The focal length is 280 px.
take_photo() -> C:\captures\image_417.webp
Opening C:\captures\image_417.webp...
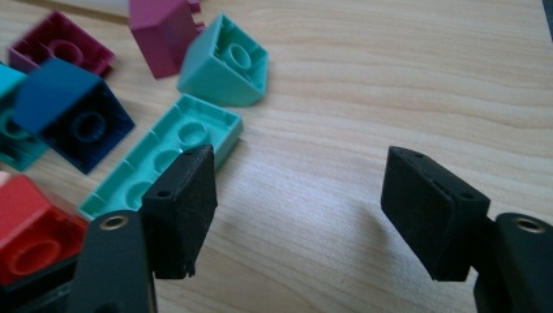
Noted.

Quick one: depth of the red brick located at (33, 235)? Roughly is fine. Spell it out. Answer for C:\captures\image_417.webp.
Eight centimetres.

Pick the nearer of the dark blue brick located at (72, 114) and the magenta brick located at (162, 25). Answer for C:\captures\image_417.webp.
The dark blue brick.

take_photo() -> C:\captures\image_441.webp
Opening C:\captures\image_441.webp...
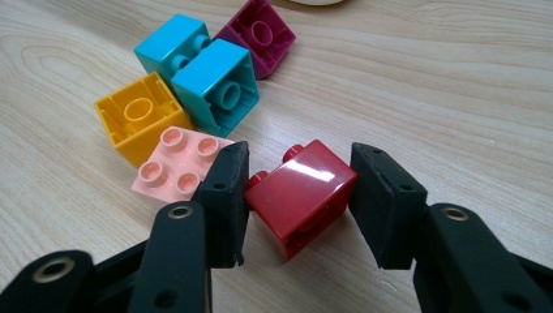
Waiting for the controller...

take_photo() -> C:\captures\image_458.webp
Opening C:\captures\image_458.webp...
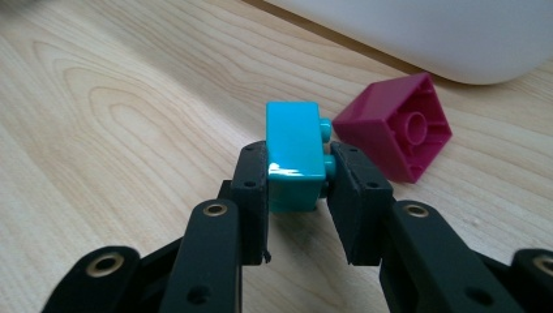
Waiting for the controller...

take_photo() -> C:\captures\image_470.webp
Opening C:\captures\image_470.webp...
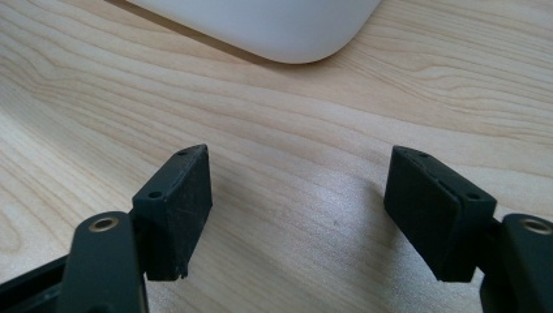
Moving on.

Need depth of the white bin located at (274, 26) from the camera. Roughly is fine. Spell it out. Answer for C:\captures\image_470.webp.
Eleven centimetres.

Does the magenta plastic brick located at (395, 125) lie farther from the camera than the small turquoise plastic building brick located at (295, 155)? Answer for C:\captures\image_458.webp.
Yes.

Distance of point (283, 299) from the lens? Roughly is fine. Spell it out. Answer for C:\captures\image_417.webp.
Ten centimetres.

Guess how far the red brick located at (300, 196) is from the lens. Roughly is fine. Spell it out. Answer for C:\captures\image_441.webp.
Eight centimetres.

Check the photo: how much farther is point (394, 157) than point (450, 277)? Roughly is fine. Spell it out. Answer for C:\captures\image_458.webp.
Six centimetres.

